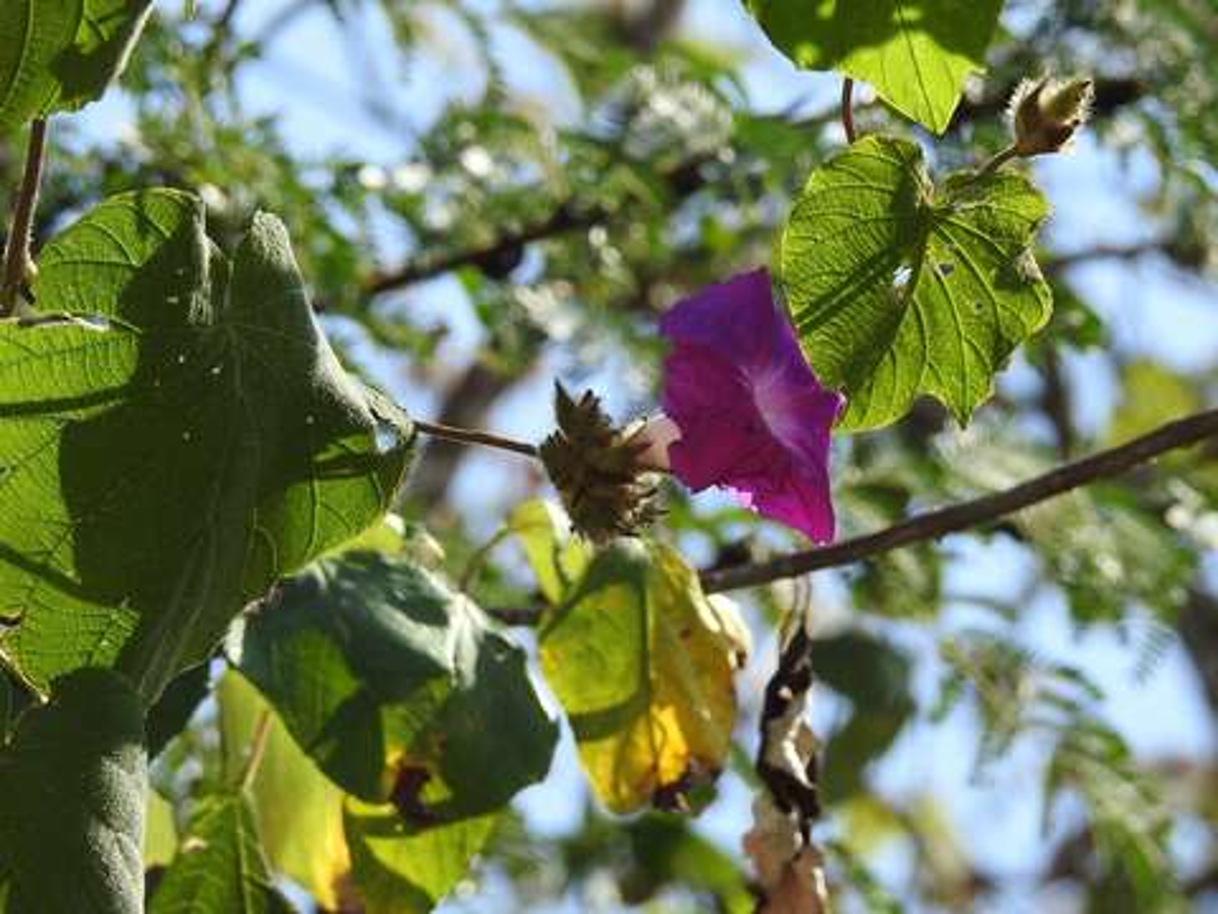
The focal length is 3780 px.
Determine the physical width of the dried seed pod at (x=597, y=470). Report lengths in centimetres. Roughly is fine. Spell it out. Two centimetres
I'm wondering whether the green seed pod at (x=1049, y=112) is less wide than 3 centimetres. Yes
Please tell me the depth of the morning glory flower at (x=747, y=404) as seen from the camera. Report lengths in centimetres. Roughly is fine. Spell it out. Seventy-two centimetres
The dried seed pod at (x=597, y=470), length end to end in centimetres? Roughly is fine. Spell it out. Three centimetres
